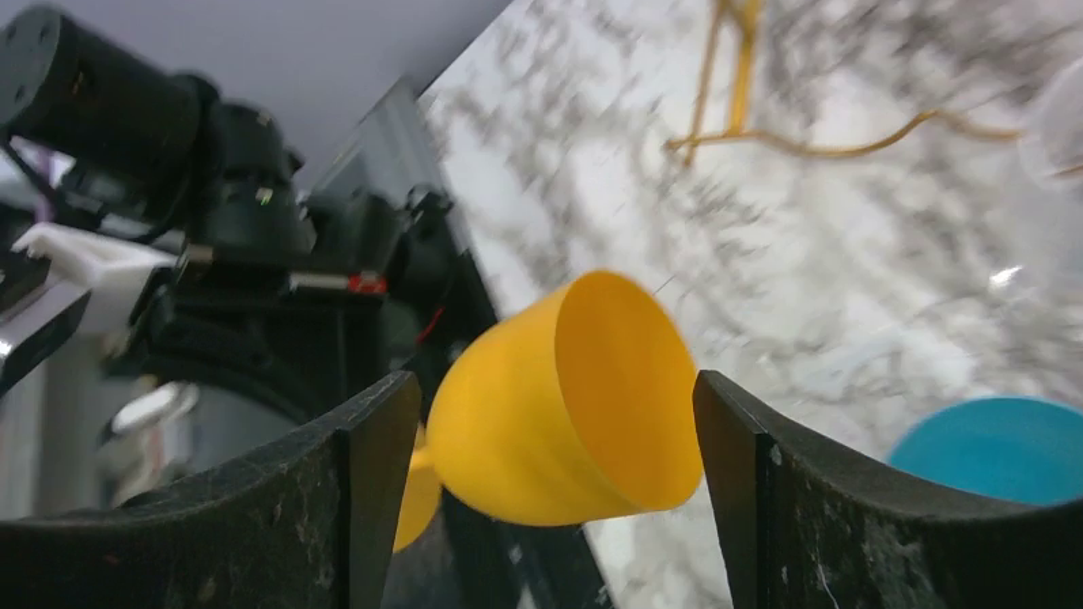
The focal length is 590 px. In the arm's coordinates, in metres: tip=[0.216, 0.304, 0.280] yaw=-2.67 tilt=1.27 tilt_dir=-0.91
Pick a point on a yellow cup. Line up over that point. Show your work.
Yellow cup: at (561, 426)
Going straight down, the gripper lands at: (640, 408)
Error right in the picture ≈ -0.011 m
Error up in the picture ≈ -0.009 m
Picture right, in the arm's axes = (cos(yaw), sin(yaw)) = (cos(-2.67), sin(-2.67)) = (-0.891, -0.454)
Picture up, in the arm's axes = (-sin(yaw), cos(yaw)) = (0.454, -0.891)
Move = error right × picture right + error up × picture up = -0.011 × (-0.891, -0.454) + (-0.009) × (0.454, -0.891) = (0.006, 0.013) m
New position = tip + move = (0.216, 0.304) + (0.006, 0.013) = (0.222, 0.317) m
Distance to move = √(0.006² + 0.013²) = 0.014 m
Already lined up (within 0.02 m)? 0.014 < 0.02, so yes
